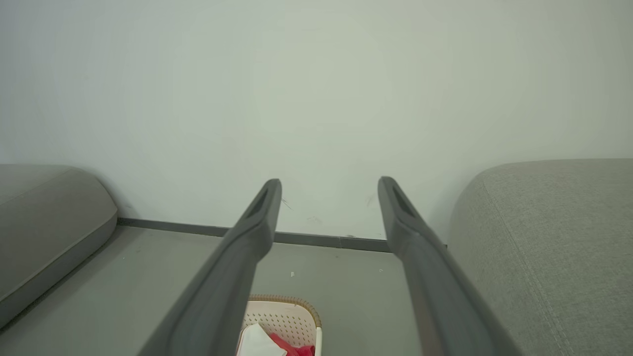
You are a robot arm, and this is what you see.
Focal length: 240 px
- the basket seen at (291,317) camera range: 47.9 cm
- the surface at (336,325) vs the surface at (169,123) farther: the surface at (169,123)
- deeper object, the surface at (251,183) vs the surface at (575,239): the surface at (251,183)
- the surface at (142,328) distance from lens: 60.8 cm
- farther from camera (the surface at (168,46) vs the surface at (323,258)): the surface at (323,258)
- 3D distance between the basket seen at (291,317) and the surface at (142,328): 44.2 cm
